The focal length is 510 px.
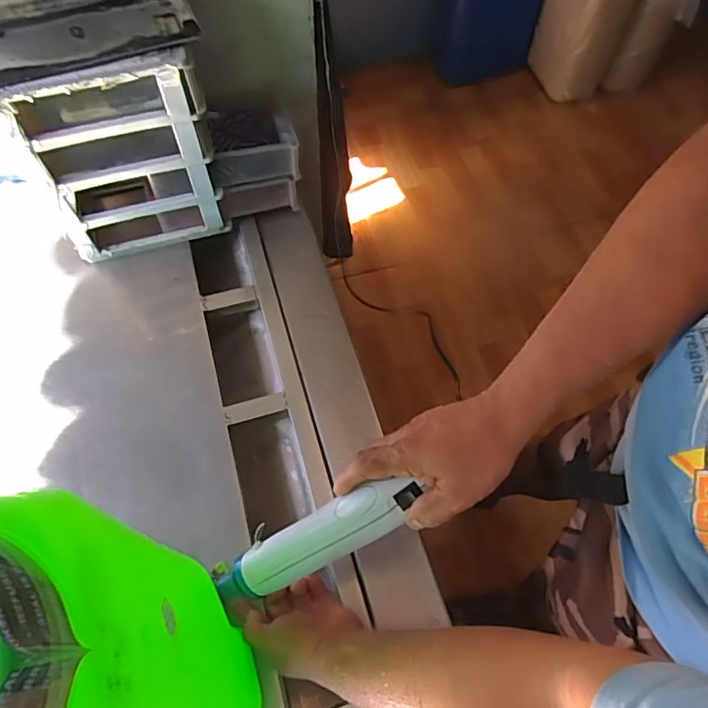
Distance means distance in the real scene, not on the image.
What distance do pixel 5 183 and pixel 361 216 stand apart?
1041mm

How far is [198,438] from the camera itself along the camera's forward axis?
0.65 metres

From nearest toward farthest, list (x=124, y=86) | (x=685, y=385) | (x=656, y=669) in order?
1. (x=656, y=669)
2. (x=685, y=385)
3. (x=124, y=86)

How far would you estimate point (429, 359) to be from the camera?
1.46 meters

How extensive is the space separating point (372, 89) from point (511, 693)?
6.538 feet

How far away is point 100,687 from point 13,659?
0.06 meters

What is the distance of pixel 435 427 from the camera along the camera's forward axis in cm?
38.6

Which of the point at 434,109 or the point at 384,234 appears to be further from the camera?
the point at 434,109

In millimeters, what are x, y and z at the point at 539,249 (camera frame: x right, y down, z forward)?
(592, -331, 1650)

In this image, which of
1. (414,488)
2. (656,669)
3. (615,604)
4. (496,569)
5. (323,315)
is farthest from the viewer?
(496,569)

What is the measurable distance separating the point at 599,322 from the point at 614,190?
168.7 centimetres

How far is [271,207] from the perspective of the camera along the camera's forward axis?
2.592ft

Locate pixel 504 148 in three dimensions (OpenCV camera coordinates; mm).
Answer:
(541, -732, 1870)

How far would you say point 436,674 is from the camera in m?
0.32

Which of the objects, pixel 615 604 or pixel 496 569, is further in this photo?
pixel 496 569

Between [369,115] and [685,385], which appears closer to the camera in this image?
[685,385]

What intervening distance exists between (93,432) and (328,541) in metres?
0.39

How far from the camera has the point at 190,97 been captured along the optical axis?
61.4cm

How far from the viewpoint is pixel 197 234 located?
0.78 metres

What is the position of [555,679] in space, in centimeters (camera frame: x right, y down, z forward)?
(10.8, 17.5, 27.0)

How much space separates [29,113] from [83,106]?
57mm

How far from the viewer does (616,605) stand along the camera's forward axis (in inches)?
20.40

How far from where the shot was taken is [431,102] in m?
1.94
